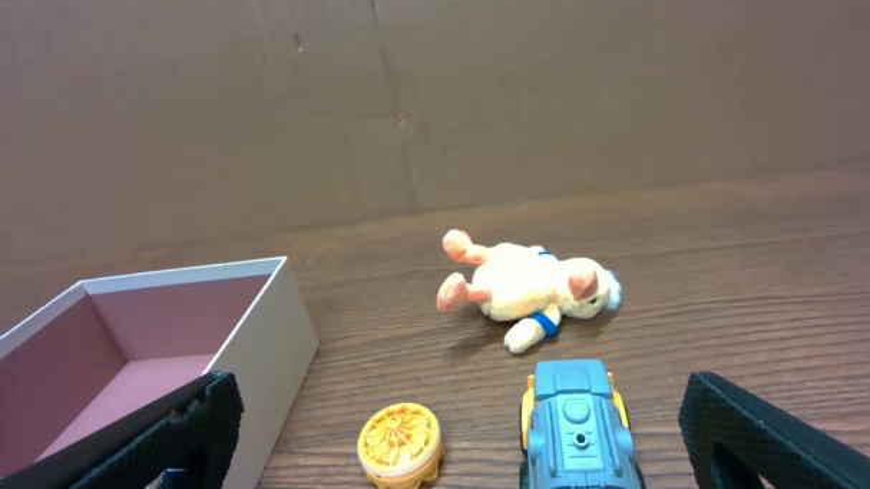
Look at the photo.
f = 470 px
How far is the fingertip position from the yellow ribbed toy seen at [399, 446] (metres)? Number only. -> 0.21
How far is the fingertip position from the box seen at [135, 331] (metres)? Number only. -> 0.44
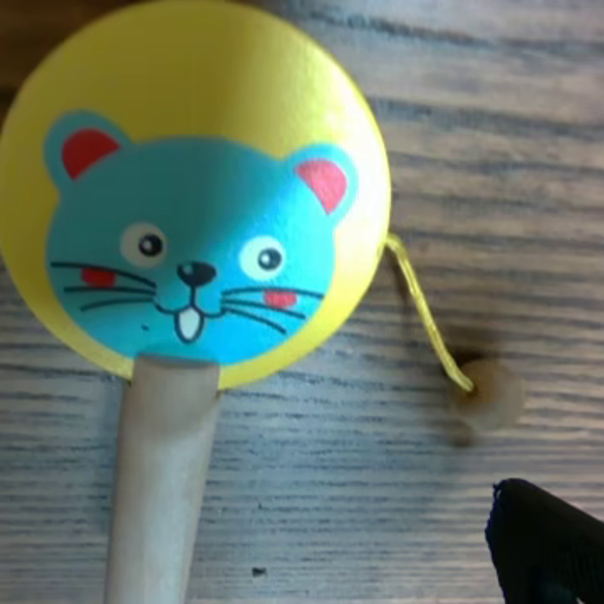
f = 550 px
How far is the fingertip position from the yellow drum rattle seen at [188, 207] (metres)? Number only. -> 0.05
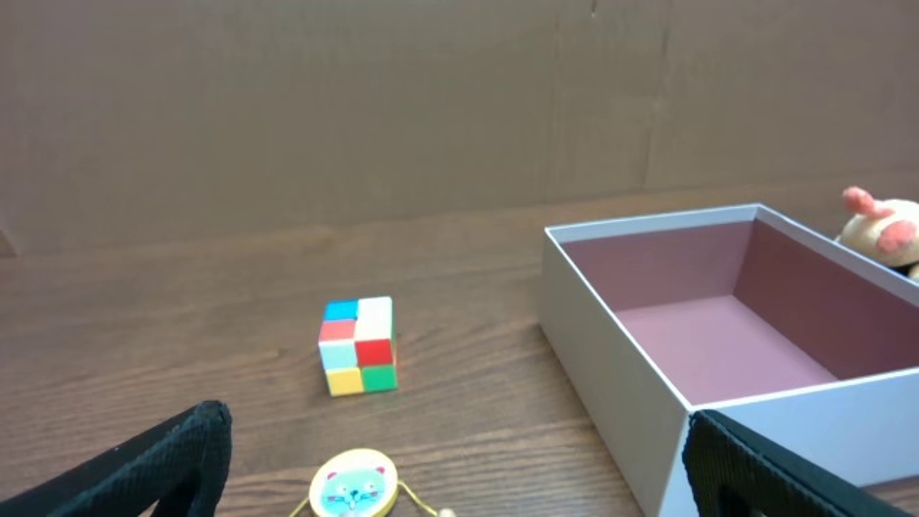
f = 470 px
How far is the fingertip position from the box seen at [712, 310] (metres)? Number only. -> 0.39
